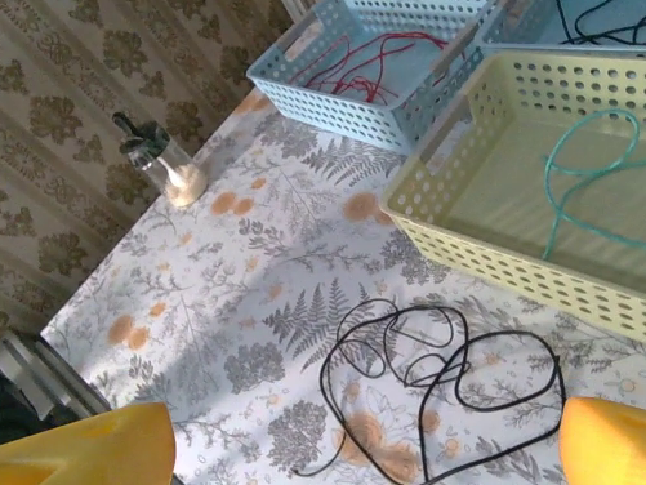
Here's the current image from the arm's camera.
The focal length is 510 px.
The left/right gap between the gripper fingers and the basket seen at [467, 199] measures 10.7 centimetres right.
The remaining forward travel before the fingers are even with the basket seen at [467, 199] is 39.7 centimetres.
